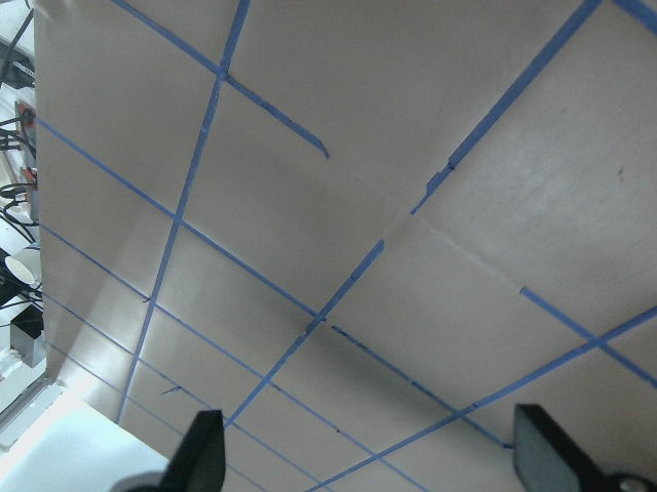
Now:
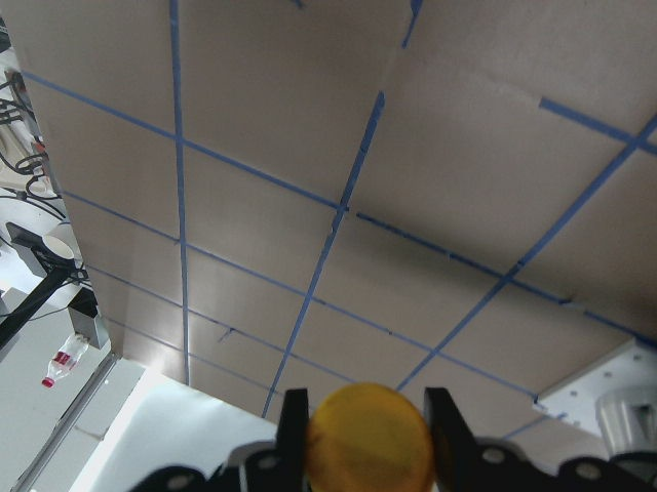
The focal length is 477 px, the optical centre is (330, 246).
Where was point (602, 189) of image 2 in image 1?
[559, 368]
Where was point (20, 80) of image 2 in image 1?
[30, 117]
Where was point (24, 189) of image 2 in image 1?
[1, 209]
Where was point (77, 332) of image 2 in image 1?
[12, 347]
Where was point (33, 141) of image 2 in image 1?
[23, 167]
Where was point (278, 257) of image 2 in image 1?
[245, 340]
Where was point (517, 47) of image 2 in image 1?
[511, 244]
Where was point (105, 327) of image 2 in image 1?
[44, 350]
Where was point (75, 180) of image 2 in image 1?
[59, 221]
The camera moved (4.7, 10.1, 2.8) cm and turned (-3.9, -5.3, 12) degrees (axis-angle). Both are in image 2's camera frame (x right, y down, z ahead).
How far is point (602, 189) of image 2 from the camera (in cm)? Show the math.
In image 1: (559, 368)
Lens distortion: small
Corrected for the turn = (559, 368) rotated by (3.9, 5.3, -12) degrees = (631, 283)
Parallax in y = 283 - 189 = 94 px
Pixels from centre = 283 - 246 = 37 px
Depth = (focal length * move down - pixels from centre * move ahead) / parallax = (477 * 10.1 - 37 * 2.8) / 94 = (4817.7 - 103.6) / 94 = 4714.1 / 94 = 50.2 cm
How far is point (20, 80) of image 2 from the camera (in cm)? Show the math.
In image 1: (30, 117)
Lens distortion: small
Corrected for the turn = (30, 117) rotated by (3.9, 5.3, -12) degrees = (62, 149)
Parallax in y = 149 - 80 = 69 px
Pixels from centre = 149 - 246 = -97 px
Depth = (focal length * move down - pixels from centre * move ahead) / parallax = (477 * 10.1 - (-97) * 2.8) / 69 = (4817.7 - (-271.6)) / 69 = 5089.3 / 69 = 73.8 cm
